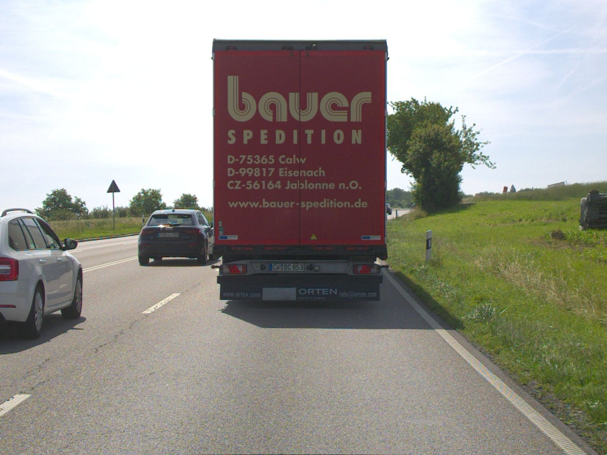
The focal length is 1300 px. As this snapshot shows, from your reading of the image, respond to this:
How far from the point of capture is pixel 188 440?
8569mm

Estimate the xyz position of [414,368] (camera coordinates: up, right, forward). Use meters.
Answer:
(-1.32, 1.05, 12.28)

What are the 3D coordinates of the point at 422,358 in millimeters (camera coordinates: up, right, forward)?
(-1305, 1186, 12992)

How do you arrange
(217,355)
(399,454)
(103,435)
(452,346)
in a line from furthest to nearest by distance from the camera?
(452,346) > (217,355) > (103,435) > (399,454)

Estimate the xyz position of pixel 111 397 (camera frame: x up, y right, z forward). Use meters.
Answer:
(-1.35, -1.54, 10.38)

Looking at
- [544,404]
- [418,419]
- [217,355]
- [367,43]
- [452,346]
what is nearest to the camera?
[418,419]

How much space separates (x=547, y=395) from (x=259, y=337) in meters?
4.96

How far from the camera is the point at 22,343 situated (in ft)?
44.2

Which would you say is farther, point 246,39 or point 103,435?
point 246,39

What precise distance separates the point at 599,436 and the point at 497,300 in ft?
35.1

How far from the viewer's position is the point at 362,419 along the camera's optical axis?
9.31m

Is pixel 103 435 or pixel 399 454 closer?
pixel 399 454

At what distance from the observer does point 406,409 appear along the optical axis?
9.84 metres

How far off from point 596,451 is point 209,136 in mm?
11042

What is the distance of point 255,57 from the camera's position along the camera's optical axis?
60.9 feet

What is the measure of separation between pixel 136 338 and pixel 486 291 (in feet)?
24.8

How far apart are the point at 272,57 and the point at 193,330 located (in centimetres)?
469

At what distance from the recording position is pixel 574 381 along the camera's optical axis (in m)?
10.9

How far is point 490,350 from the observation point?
14.0m

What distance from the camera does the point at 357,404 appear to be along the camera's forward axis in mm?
10001

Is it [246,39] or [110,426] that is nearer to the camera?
[110,426]

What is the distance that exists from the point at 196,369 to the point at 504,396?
10.0 ft

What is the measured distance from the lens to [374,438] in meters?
8.47
